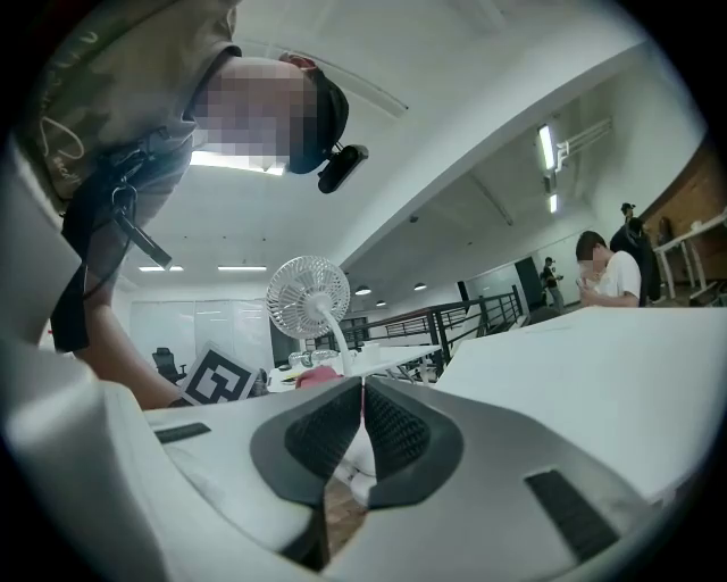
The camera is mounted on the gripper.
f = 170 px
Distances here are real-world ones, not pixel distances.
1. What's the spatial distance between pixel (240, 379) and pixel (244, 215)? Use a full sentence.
The segment joining pixel (240, 379) and pixel (244, 215) has a length of 4.2 m.
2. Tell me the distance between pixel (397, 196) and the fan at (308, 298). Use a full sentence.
Pixel (397, 196) and the fan at (308, 298) are 2.0 m apart.
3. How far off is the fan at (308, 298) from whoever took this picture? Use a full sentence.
The depth at the fan at (308, 298) is 0.3 m.
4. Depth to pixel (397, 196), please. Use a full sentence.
From where the picture was taken, pixel (397, 196) is about 1.8 m away.
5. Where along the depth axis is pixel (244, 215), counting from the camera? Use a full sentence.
Pixel (244, 215) has a depth from the camera of 3.1 m.
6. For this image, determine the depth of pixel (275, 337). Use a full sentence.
In this image, the depth of pixel (275, 337) is roughly 5.3 m.
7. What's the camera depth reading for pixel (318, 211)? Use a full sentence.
The camera is separated from pixel (318, 211) by 3.5 m.
